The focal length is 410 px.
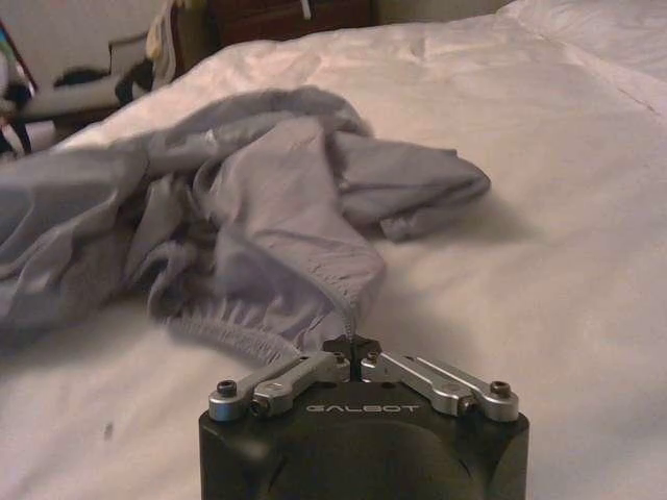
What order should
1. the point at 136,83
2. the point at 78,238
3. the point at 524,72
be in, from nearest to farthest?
the point at 78,238 → the point at 524,72 → the point at 136,83

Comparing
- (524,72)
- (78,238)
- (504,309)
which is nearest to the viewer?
(504,309)

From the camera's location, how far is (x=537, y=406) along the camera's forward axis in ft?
0.724

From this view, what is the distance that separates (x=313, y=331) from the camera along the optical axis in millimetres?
270

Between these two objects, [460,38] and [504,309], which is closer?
[504,309]

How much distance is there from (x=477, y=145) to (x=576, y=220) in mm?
185

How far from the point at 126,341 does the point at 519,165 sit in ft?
1.365

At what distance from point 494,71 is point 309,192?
55.5 centimetres

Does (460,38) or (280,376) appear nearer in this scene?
(280,376)

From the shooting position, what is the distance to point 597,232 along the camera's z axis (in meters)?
0.323

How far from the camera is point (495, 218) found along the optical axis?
36.3cm

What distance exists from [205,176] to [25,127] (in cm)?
415.3

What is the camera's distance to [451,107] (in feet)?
2.021

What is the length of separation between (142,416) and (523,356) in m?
0.248

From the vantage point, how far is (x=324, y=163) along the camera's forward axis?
0.383 meters

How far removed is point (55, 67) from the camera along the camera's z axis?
3.837 meters

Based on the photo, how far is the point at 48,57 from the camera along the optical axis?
3801mm

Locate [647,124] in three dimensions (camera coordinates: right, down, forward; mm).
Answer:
(349, -141, 441)

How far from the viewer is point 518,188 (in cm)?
39.7

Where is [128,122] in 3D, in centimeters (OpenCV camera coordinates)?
(-42.8, -28.1, 86.9)

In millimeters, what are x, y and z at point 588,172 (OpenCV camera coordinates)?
(253, -79, 393)

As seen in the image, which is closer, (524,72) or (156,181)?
(156,181)

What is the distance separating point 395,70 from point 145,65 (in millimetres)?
2847
